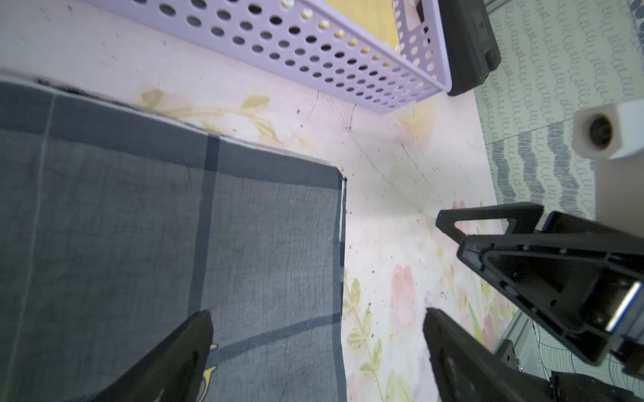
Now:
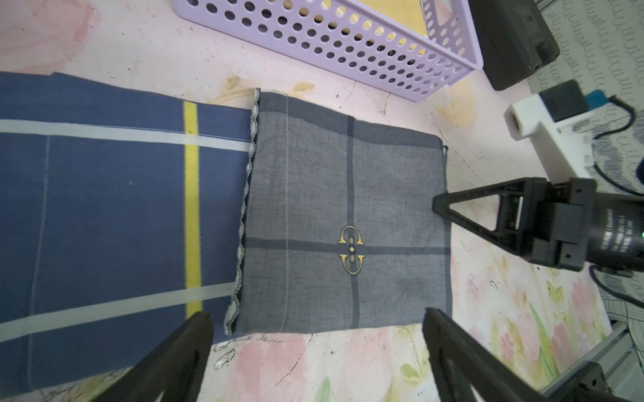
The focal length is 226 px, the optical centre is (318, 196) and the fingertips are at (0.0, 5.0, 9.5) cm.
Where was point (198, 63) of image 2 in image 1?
[87, 69]
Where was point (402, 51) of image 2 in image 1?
[375, 67]
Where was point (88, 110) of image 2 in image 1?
out of view
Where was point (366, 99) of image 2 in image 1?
[330, 114]
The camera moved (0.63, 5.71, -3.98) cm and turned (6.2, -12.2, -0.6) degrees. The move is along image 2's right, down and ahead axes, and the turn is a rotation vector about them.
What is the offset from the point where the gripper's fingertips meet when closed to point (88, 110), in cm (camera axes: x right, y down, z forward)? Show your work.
Match in image 1: out of view, so can't triangulate
Depth ≈ 15.3 cm
Right of the camera ≈ -15.7 cm
Down from the camera ≈ -5.4 cm
Offset = (right, down, depth) − fingertips = (-15.7, -5.4, 15.3) − (0.0, 5.0, 9.5) = (-15.7, -10.4, 5.8) cm
Between the fingers? no
